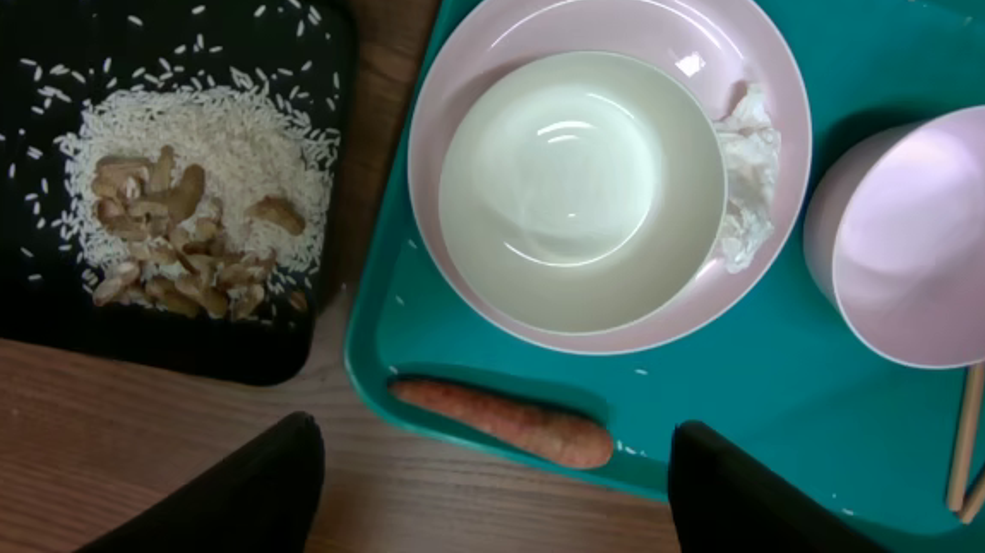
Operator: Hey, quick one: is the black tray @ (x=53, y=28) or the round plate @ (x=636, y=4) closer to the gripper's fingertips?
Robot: the round plate
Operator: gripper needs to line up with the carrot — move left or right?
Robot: right
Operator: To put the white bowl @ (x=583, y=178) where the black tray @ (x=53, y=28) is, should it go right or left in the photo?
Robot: left
